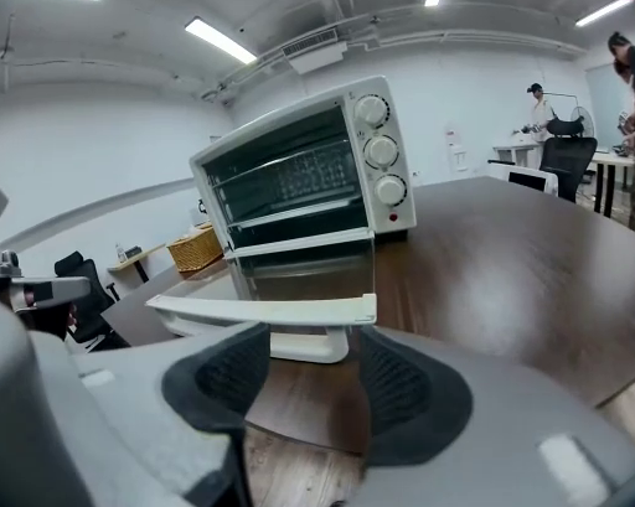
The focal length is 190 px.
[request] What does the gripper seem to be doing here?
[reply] Opening or closing an oven door
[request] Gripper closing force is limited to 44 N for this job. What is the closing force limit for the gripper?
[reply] The gripper's closing force is limited to 44 N.
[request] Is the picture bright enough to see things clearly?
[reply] Yes, the room is brightly lit by ceiling lights, though the wide lens bends the view and fine detail is a bit soft.
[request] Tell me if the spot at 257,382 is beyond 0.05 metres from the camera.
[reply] yep
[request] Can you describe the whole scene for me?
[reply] A two-fingered gripper with dark pads is in front of a white toaster oven whose door is partly open, on a dark brown table. Behind it is a white-walled room with office chairs, a woven basket and other tables. A couple of people are at the right side of the background.
